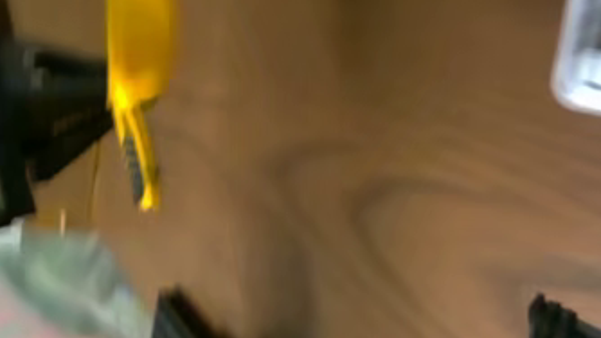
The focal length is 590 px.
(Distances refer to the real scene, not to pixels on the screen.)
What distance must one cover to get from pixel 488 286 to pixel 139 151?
0.571ft

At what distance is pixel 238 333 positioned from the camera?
1.545ft

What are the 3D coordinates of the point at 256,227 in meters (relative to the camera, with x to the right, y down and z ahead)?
(-0.036, 0.046, 0.459)

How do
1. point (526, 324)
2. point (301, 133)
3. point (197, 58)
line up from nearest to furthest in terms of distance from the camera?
1. point (526, 324)
2. point (301, 133)
3. point (197, 58)

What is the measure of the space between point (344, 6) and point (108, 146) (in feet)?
1.789

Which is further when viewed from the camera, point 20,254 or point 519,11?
point 20,254

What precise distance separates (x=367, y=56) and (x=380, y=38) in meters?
0.014

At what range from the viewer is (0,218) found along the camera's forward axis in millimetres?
256

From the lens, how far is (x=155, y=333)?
1.853ft

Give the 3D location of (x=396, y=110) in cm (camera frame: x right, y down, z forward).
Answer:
(5.2, -3.3, 33.7)

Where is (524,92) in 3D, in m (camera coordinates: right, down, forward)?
(0.097, -0.034, 0.271)

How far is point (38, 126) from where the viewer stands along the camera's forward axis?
24.2 centimetres

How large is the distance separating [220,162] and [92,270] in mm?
522

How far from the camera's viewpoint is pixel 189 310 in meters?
0.545

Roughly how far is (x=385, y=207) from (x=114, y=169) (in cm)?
54.7

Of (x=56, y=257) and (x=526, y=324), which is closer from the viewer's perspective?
(x=526, y=324)

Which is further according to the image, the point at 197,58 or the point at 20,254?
the point at 20,254

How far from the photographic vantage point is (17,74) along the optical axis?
24.3 cm

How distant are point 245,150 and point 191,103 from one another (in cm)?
12.6

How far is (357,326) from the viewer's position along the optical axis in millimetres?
353

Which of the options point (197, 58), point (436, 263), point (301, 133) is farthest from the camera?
point (197, 58)

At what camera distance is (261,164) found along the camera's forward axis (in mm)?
456

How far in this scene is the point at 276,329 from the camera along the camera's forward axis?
42.5 cm
